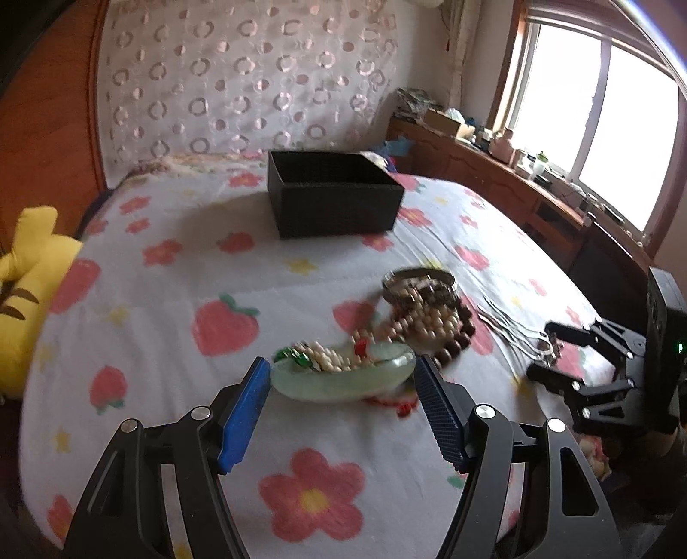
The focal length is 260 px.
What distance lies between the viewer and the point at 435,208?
375 millimetres

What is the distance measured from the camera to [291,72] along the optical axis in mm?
1418

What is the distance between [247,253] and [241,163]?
1.133 meters

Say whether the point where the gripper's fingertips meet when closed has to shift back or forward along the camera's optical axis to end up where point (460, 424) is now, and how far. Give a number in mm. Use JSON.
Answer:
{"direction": "back", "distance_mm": 62}

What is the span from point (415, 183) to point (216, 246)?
36.7 centimetres

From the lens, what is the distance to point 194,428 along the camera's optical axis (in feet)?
0.205

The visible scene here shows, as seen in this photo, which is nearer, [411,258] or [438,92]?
[411,258]

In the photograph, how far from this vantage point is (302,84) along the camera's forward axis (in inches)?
59.80

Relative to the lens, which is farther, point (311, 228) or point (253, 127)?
point (253, 127)

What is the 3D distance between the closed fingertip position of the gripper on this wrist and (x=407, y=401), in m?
0.054

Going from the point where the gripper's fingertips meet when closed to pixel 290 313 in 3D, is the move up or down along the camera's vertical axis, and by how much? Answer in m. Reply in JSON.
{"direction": "up", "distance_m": 0.019}

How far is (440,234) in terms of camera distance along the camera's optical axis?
0.317 m

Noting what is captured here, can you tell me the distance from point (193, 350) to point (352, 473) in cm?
12.3

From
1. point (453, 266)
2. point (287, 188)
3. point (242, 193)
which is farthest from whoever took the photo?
point (242, 193)

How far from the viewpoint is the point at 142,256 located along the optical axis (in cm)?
20.3

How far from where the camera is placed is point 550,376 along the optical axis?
0.154 metres

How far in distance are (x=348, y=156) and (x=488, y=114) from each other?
1998 millimetres

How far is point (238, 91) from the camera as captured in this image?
4.562 ft

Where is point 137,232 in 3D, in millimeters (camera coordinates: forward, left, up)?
(227, 233, 68)

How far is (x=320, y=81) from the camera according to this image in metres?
1.543

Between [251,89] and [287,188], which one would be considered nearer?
[287,188]

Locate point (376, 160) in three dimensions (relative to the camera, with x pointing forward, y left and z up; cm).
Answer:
(130.7, -18.2, 72.0)

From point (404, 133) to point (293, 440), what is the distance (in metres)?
2.277

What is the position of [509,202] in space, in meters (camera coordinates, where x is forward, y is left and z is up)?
(1.192, -0.919, 0.498)

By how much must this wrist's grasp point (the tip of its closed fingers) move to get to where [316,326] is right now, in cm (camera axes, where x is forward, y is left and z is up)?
(5.3, 1.9, 1.1)

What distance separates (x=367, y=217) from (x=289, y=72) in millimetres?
1970

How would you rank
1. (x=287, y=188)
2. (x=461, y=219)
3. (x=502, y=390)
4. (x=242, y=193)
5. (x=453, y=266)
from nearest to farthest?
(x=502, y=390), (x=287, y=188), (x=453, y=266), (x=242, y=193), (x=461, y=219)
